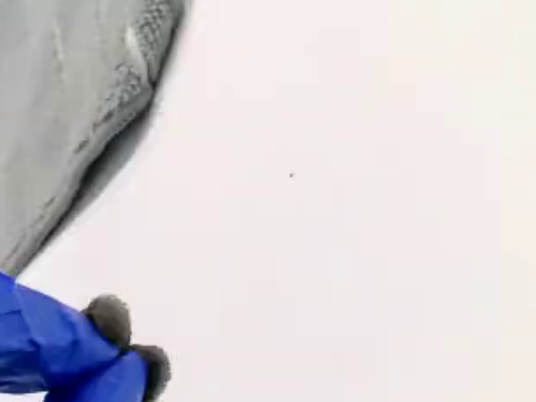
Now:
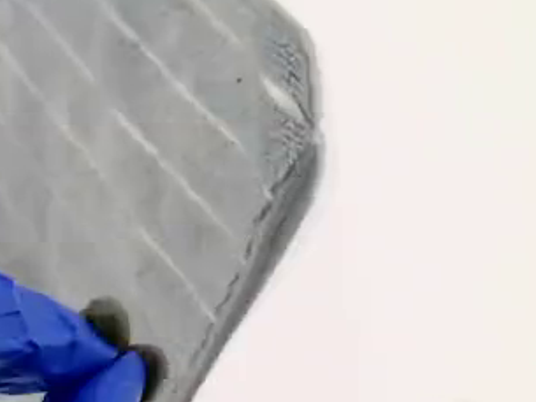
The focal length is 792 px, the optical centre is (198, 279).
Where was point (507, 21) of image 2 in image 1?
out of view
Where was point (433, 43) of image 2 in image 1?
out of view
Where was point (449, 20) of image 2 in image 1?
out of view
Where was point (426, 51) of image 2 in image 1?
out of view
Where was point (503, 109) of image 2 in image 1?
out of view
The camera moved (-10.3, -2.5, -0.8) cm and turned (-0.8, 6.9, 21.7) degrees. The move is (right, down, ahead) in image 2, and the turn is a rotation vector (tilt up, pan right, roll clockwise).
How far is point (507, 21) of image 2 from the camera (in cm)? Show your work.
In image 1: out of view, so can't triangulate
Depth ≈ 19.2 cm
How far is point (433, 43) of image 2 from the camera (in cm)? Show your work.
In image 1: out of view, so can't triangulate
Depth ≈ 20.6 cm
